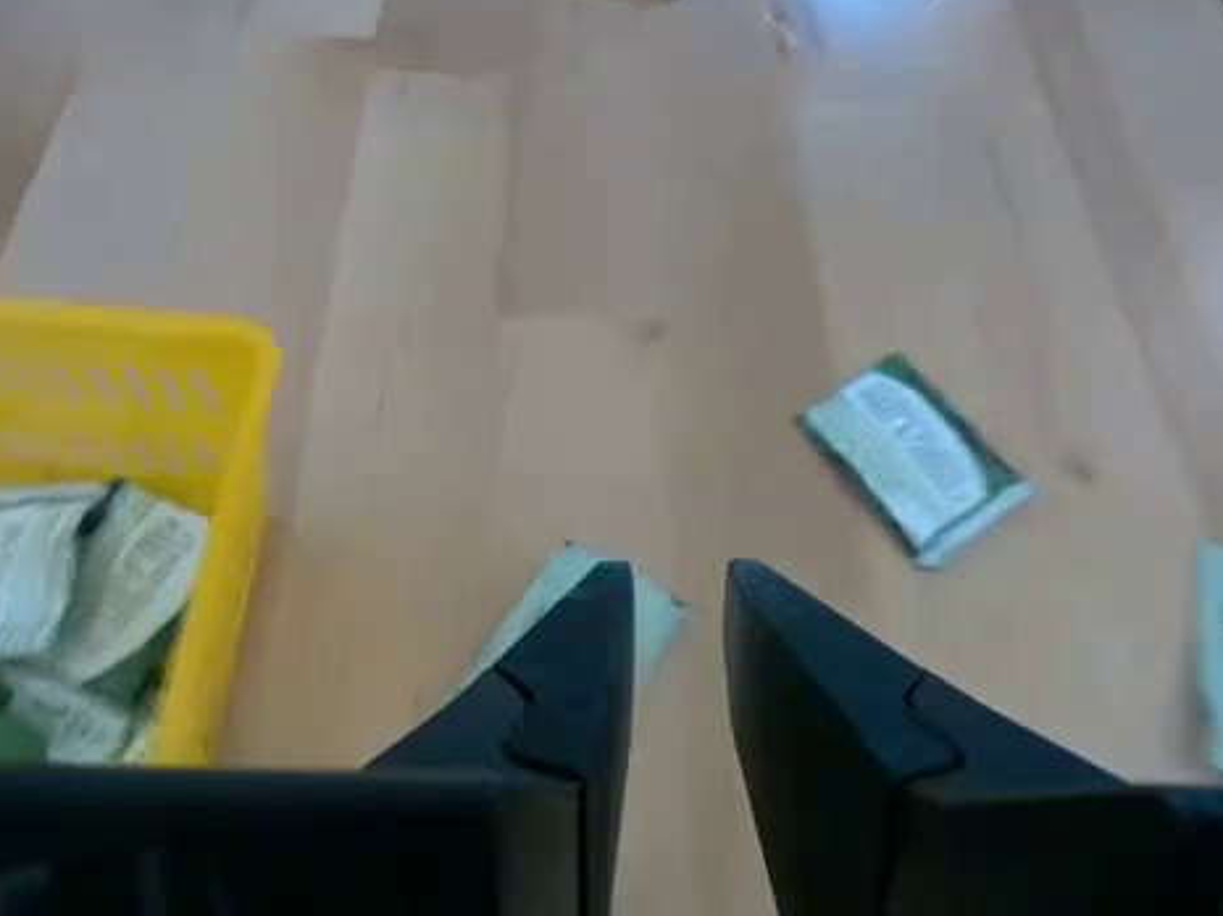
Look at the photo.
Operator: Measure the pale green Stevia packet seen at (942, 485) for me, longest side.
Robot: 2.0 in
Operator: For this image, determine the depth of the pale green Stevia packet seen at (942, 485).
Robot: 8.6 in
